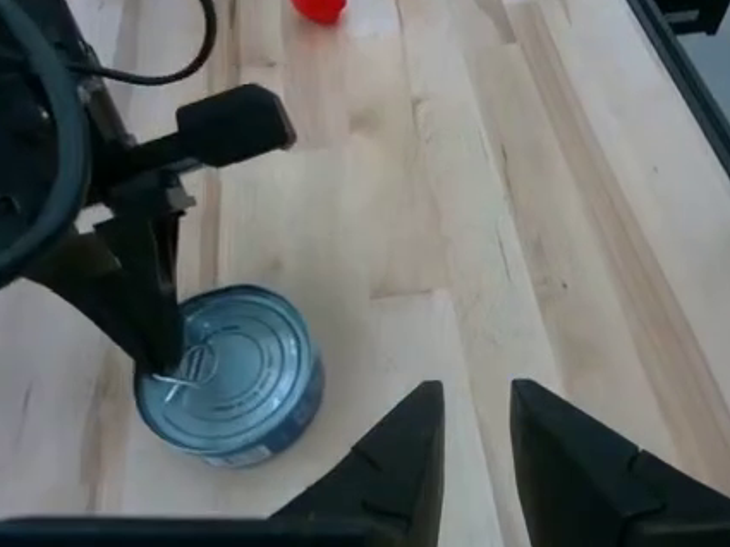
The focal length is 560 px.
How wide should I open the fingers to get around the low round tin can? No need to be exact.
72 mm.
